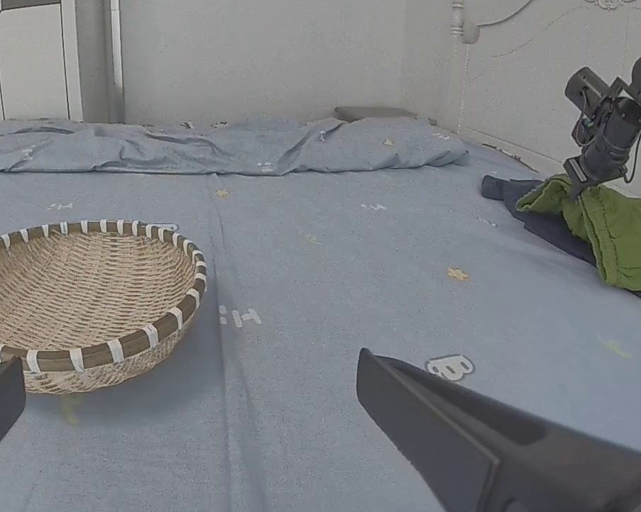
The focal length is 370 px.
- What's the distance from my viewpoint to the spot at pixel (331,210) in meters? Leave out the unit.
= 0.712
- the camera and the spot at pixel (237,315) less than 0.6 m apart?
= Yes.
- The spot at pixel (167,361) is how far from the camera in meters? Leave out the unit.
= 0.335
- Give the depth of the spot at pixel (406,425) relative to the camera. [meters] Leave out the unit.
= 0.090
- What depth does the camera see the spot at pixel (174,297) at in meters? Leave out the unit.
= 0.371
